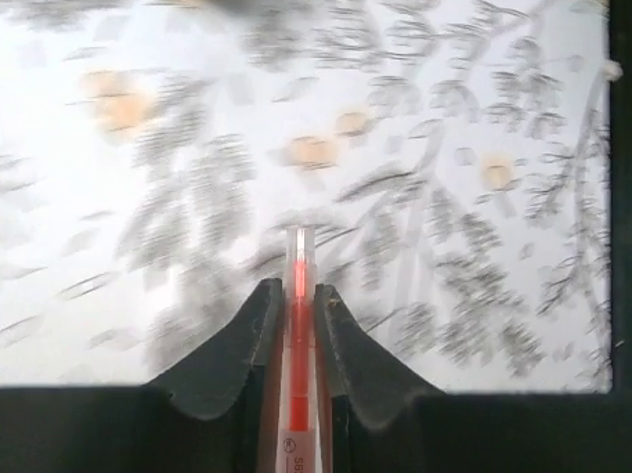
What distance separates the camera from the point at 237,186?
17.5 centimetres

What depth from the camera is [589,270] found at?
0.20 metres

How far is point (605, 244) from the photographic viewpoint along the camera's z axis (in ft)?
0.65

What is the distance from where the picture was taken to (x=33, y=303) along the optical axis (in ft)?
0.52

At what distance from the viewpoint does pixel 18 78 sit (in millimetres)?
165

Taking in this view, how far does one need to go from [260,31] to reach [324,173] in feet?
0.17

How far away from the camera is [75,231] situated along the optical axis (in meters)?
0.16

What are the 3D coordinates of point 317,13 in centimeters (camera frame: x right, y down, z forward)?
(0.0, -7.8, 18.8)

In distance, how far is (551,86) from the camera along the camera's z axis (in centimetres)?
20.3

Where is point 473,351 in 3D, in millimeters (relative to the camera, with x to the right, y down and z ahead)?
(53, 39, 184)

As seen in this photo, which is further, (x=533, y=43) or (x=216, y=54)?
(x=533, y=43)

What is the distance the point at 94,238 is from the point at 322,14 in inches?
4.24

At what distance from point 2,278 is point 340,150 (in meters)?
0.11

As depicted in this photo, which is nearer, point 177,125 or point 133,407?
point 133,407

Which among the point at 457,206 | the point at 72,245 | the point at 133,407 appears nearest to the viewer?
the point at 133,407

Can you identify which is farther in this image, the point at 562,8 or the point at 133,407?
the point at 562,8

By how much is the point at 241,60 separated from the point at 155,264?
73 millimetres

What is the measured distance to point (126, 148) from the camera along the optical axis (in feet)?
0.55

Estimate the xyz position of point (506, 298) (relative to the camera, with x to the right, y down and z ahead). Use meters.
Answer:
(0.066, 0.021, 0.188)

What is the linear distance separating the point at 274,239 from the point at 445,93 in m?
0.08

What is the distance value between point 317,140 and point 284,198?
23 millimetres

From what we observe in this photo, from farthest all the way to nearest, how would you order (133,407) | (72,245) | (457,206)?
1. (457,206)
2. (72,245)
3. (133,407)

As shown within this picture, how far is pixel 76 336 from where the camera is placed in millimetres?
159
